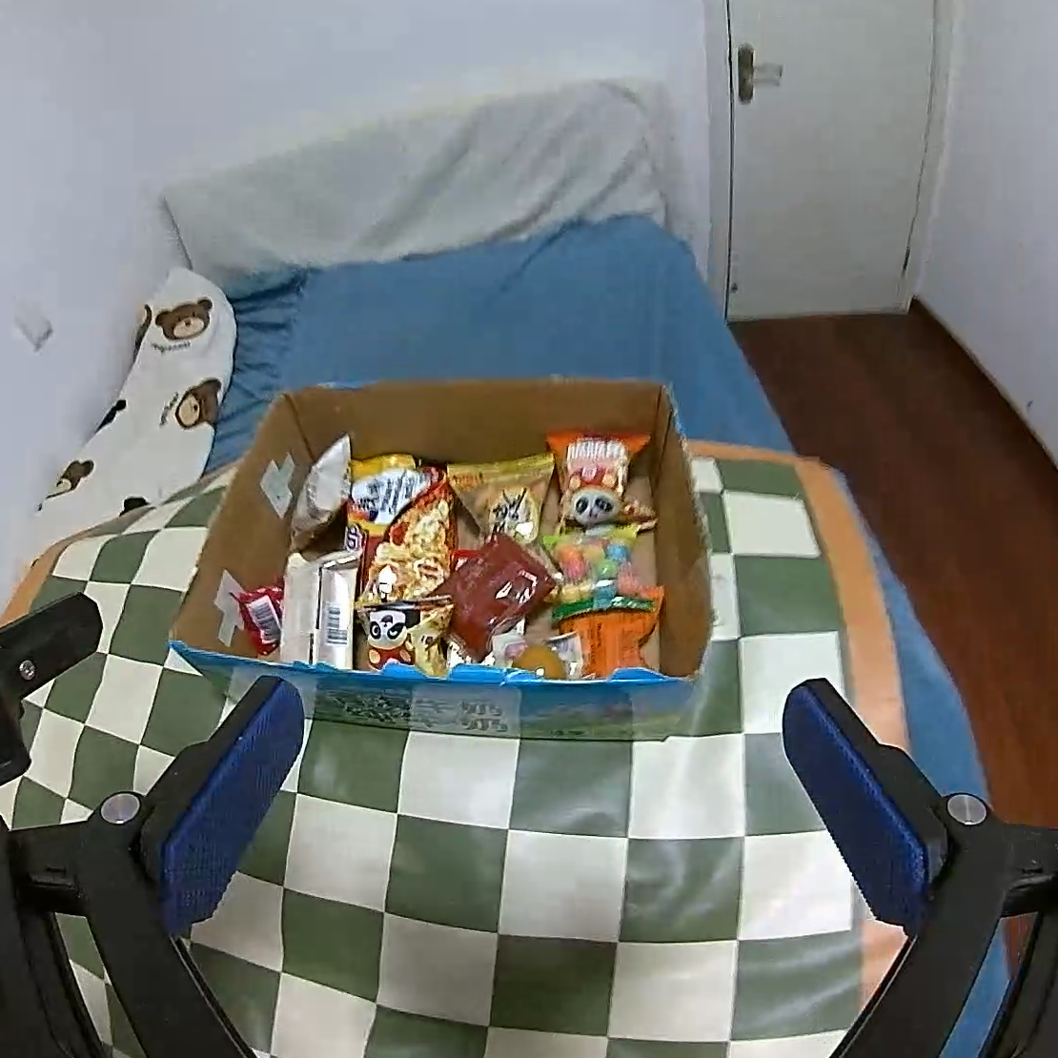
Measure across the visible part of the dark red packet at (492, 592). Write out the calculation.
Real size ≈ 5.9 cm
Edges: (466, 561), (517, 622)
Size in pixels = √((517 - 466)² + (622 - 561)²) = 80 px
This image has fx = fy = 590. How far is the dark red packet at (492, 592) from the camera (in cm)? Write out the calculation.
Depth = focal length × real size / size in pixels = 590 × 5.9 / 80 = 43.5 cm
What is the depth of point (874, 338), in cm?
191.8
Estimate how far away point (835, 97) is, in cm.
137.4
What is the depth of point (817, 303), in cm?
201.2
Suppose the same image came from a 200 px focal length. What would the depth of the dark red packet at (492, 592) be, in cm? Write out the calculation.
Depth = focal length × real size / size in pixels = 200 × 5.9 / 80 = 14.8 cm
